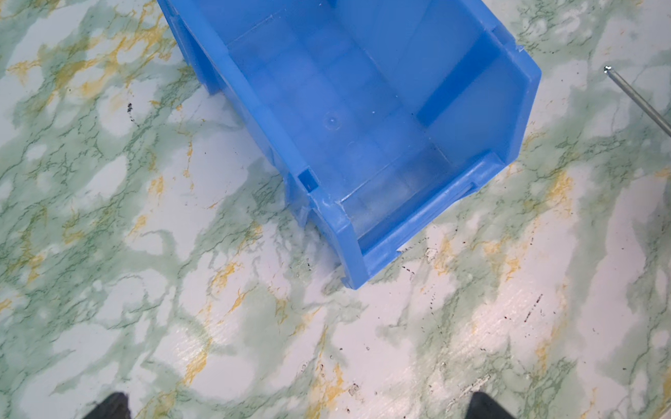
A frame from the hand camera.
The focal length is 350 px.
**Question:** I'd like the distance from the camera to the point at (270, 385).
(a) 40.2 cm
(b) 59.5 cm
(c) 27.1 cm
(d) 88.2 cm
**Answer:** (c)

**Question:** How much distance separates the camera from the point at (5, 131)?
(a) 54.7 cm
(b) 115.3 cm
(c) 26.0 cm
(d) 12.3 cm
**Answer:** (c)

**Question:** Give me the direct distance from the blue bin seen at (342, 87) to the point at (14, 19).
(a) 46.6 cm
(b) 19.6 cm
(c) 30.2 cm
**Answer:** (c)

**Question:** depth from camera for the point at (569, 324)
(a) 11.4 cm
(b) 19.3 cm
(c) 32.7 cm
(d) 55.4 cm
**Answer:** (c)

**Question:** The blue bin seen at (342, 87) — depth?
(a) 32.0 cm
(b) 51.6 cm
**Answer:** (a)

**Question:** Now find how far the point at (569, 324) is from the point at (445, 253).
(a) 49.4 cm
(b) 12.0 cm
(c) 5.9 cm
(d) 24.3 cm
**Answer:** (b)

